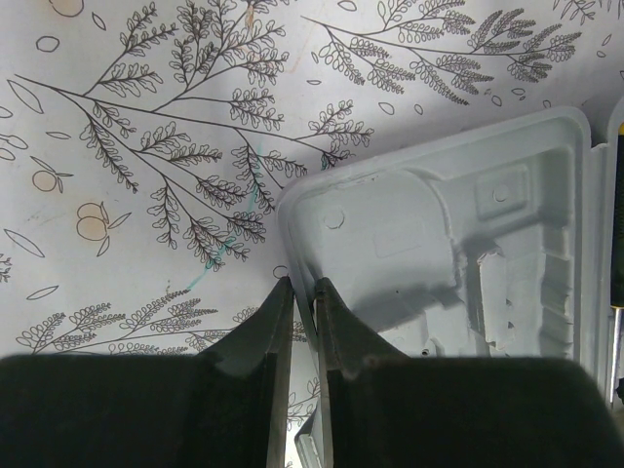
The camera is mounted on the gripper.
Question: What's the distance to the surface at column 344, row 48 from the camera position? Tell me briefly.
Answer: 130 millimeters or so.

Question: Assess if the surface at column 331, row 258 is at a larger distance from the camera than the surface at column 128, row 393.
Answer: Yes

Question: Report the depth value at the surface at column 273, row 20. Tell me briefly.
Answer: It's 123 millimeters away.

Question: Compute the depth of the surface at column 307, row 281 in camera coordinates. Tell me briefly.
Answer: The surface at column 307, row 281 sits about 148 millimeters away.

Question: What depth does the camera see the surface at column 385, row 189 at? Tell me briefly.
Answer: Roughly 146 millimeters from the viewpoint.

